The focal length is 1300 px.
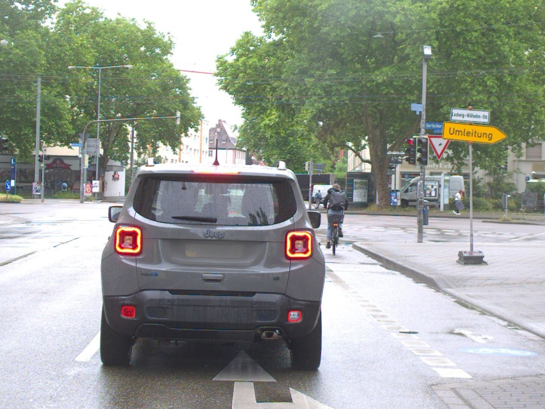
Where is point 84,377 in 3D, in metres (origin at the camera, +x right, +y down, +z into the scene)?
(-1.45, 1.32, 10.03)

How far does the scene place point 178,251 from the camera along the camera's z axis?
9.88 metres

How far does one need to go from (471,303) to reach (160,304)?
938 cm

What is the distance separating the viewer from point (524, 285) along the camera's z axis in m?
20.2

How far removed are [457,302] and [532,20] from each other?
210 ft

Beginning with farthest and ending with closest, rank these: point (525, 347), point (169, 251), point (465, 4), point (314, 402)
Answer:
1. point (465, 4)
2. point (525, 347)
3. point (169, 251)
4. point (314, 402)

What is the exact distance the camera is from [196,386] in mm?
9864

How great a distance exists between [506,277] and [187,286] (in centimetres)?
1225

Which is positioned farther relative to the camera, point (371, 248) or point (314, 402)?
point (371, 248)

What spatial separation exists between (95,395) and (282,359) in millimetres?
1923

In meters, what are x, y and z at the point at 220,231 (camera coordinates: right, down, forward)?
(-0.39, 0.21, 9.88)

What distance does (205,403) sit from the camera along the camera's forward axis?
30.5 feet

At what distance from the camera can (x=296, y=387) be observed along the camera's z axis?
9853 millimetres

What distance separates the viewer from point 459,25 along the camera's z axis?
77.9 metres

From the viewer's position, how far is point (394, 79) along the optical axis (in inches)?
3111

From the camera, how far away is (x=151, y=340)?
32.6 ft

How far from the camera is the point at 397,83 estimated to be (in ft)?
260

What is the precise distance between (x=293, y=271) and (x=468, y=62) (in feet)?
231

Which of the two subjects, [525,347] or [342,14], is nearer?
[525,347]

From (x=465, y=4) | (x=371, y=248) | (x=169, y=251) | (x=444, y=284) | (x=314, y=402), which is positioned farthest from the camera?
(x=465, y=4)

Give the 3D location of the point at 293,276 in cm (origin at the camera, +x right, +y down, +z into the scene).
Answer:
(16, 54, 990)

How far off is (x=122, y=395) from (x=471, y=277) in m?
12.9

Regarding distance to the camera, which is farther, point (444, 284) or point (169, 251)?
point (444, 284)
